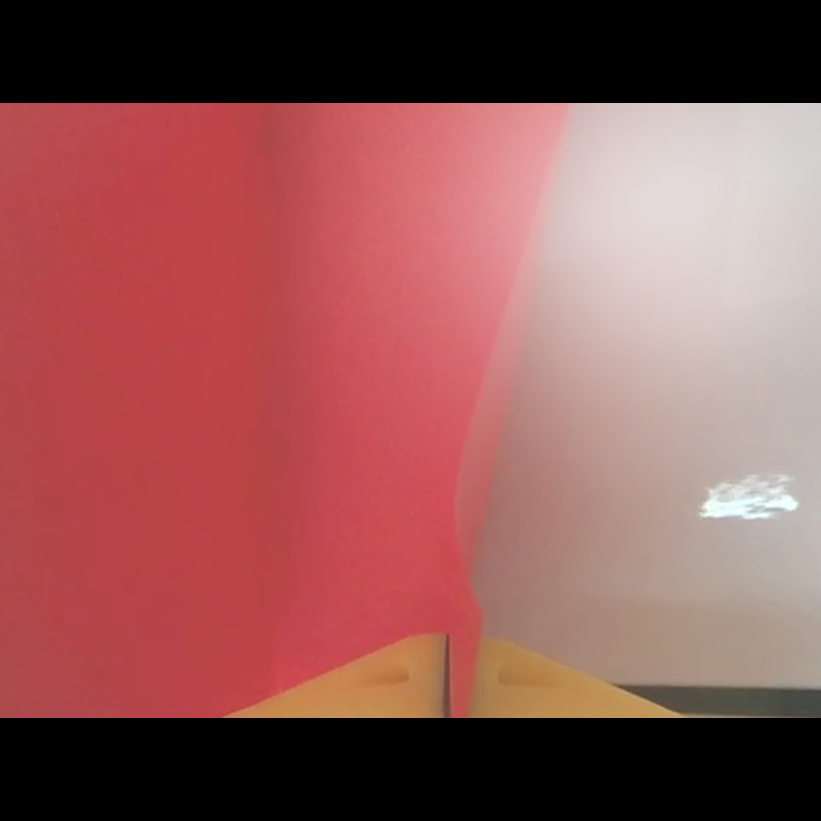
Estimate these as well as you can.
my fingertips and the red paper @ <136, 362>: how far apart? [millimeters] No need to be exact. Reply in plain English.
The red paper @ <136, 362> lies roughly 62 millimeters from the fingertips.
